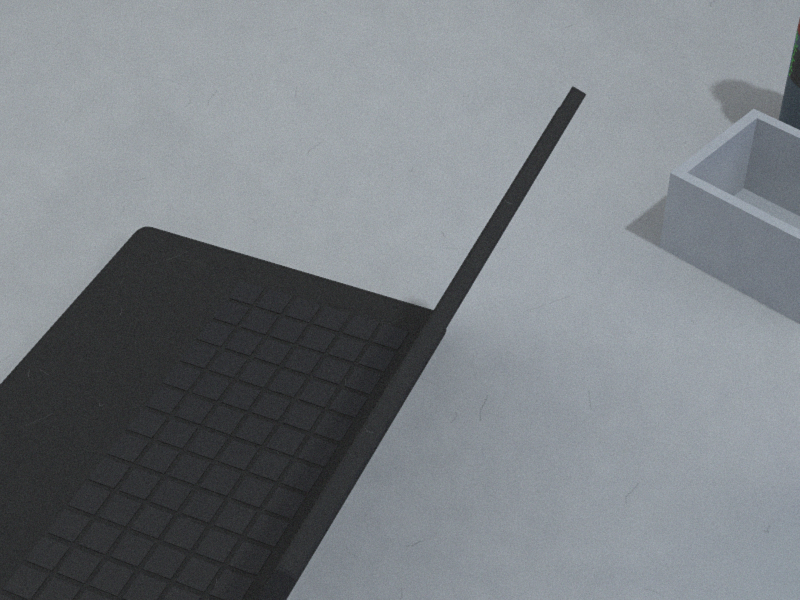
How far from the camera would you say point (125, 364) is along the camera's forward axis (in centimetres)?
81.1

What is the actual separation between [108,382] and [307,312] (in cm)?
12.3

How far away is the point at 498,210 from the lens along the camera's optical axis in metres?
0.628

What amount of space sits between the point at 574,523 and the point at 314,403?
0.157 meters

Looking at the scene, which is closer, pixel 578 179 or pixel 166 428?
pixel 166 428

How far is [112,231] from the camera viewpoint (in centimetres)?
91.5

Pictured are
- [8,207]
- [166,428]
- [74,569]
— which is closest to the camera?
[74,569]

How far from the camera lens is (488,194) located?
93.7 centimetres

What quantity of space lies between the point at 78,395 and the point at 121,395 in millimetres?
24

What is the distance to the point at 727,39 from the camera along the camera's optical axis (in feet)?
3.500

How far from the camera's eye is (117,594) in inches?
27.36

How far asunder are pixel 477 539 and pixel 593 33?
485 mm

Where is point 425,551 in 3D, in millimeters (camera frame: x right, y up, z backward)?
(13, -129, -727)

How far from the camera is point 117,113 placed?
1.009 meters

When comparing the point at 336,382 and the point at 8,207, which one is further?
the point at 8,207

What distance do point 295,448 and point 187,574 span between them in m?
0.095

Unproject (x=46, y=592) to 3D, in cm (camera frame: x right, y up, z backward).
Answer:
(-17.3, -14.4, -69.6)

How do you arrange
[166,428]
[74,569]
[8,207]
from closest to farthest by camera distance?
1. [74,569]
2. [166,428]
3. [8,207]

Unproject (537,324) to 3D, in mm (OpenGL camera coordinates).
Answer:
(82, -15, -847)

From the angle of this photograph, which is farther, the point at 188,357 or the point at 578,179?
the point at 578,179

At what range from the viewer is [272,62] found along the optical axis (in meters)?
1.053

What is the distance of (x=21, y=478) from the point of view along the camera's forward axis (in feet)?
2.462

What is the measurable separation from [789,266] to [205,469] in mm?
355
